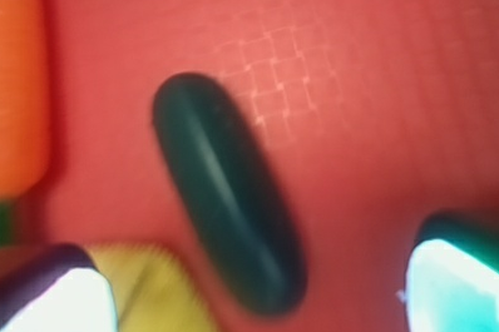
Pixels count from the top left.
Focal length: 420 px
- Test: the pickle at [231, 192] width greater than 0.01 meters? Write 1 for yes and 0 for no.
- 1
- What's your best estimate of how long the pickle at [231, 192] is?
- 0.072 meters
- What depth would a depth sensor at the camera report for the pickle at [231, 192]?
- 0.109 meters
